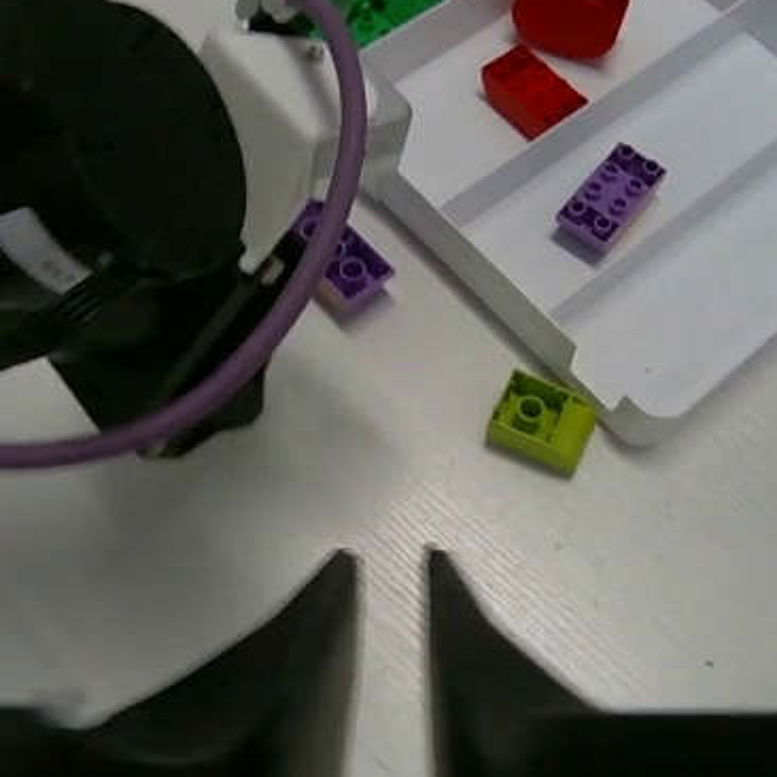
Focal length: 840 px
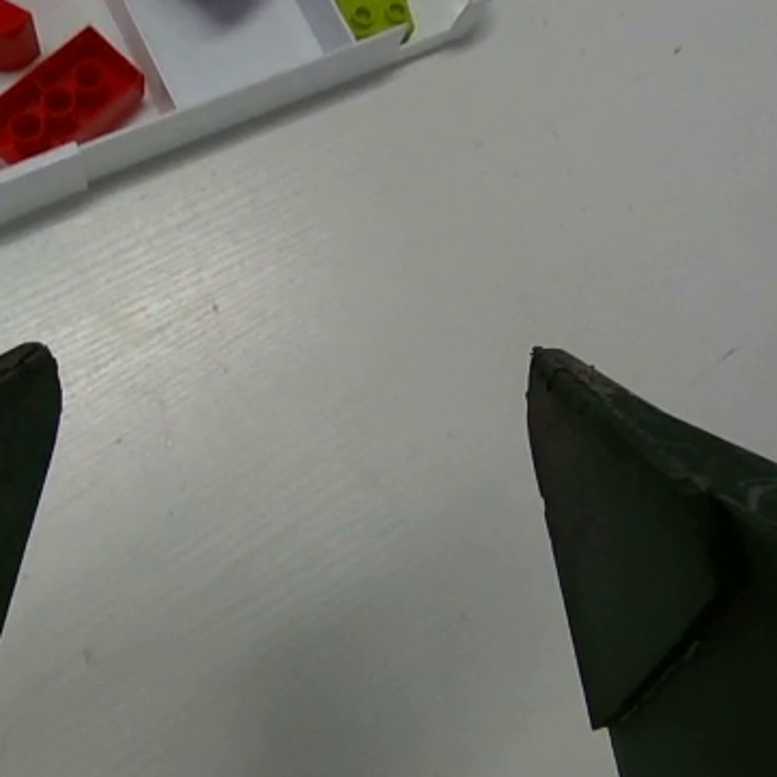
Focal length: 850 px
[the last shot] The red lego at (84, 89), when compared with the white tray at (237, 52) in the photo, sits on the left.
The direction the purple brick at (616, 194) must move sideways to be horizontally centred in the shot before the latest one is left.
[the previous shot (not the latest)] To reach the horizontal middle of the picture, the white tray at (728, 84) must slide left.
